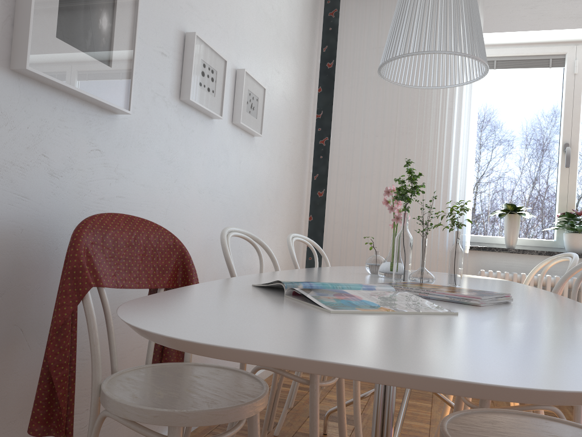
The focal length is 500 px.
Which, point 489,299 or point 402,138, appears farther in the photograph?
point 402,138

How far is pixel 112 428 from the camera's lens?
5.66ft

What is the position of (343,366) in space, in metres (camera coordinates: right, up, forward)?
(0.05, -0.13, 0.49)

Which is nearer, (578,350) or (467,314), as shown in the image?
(578,350)

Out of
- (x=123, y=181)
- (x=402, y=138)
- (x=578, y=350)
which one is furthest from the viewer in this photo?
(x=402, y=138)

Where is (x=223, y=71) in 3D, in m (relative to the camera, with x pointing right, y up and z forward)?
(-0.30, 0.70, 2.27)

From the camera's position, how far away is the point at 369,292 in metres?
1.01

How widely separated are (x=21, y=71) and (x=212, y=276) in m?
1.34

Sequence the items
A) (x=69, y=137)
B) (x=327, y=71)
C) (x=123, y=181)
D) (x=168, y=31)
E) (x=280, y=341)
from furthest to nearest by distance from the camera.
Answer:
(x=327, y=71), (x=168, y=31), (x=123, y=181), (x=69, y=137), (x=280, y=341)

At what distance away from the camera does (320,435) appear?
7.63 ft

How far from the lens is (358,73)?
12.3ft

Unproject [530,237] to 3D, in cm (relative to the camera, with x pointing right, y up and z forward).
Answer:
(174, -7, 367)

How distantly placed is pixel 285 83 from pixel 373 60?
0.85 m

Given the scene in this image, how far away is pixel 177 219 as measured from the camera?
2050 mm

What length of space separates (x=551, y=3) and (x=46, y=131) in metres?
3.47

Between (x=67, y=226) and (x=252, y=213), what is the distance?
1438mm

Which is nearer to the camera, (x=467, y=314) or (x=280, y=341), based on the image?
(x=280, y=341)

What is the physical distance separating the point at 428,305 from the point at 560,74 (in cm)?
341

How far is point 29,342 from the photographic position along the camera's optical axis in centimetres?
135

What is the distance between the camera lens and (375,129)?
3.69 metres

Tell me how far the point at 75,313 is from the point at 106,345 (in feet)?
1.49

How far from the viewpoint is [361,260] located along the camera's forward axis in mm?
3677

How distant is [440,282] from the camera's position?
1.82m
